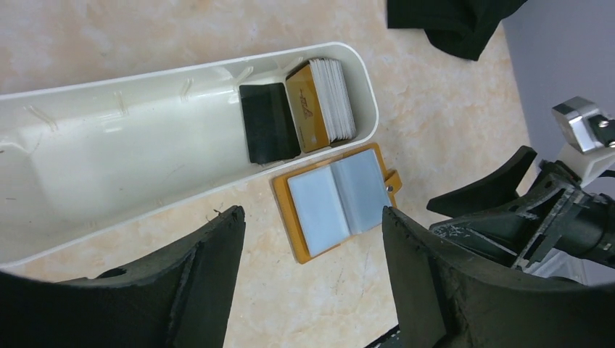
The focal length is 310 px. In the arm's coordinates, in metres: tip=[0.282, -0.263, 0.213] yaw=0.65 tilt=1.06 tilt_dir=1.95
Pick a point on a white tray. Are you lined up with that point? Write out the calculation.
White tray: at (120, 146)
Spot straight below the gripper: (228, 213)
Offset right in the picture ~ -0.102 m
Offset up in the picture ~ 0.060 m
Picture right, in the arm's axes = (cos(yaw), sin(yaw)) = (cos(0.65), sin(0.65)) = (0.796, 0.605)
Picture up, in the arm's axes = (-sin(yaw), cos(yaw)) = (-0.605, 0.796)
Move = offset right * picture right + offset up * picture up = -0.102 * (0.796, 0.605) + 0.060 * (-0.605, 0.796) = (-0.117, -0.014) m
New position = tip + move = (0.282, -0.263) + (-0.117, -0.014) = (0.165, -0.277) m
Length of the move = sqrt((-0.117)**2 + (-0.014)**2) = 0.118 m
Lined up (within 0.02 m)? 0.118 >= 0.02, so no
